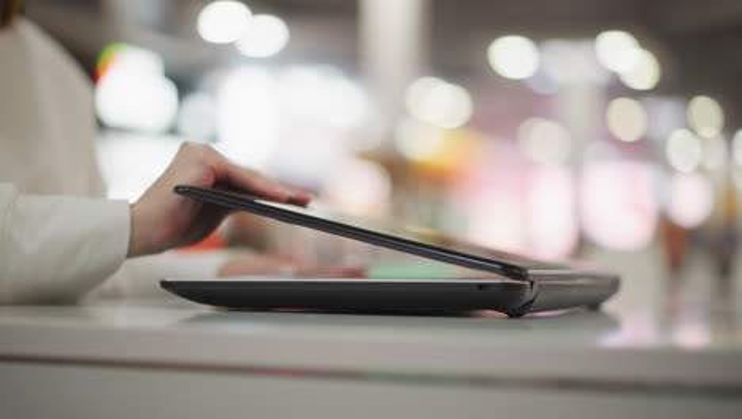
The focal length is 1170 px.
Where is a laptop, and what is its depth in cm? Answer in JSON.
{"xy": [398, 291], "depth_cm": 73.8}
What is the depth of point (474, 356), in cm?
63.1
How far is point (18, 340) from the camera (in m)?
0.696
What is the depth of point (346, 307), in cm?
77.3
